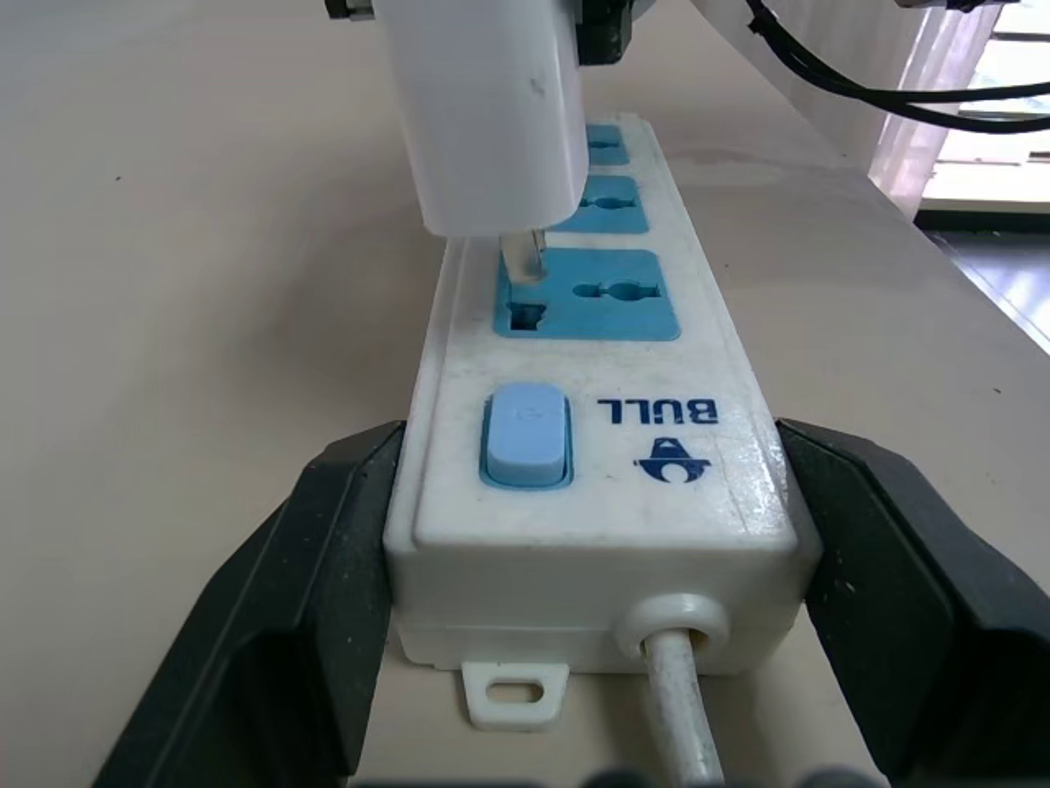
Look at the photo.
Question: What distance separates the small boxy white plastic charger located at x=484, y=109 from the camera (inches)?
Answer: 3.1

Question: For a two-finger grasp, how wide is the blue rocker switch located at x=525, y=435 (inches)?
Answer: 0.5

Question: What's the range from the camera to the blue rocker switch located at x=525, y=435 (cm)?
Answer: 9.0

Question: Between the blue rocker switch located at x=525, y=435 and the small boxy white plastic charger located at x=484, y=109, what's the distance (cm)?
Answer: 4.2

